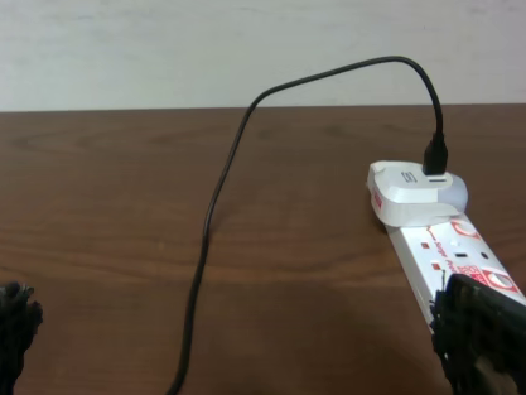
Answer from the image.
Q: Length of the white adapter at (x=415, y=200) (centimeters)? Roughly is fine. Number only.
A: 7
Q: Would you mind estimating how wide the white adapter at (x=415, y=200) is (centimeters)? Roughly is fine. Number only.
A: 5
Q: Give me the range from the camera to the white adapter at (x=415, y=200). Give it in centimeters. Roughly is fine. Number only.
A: 32
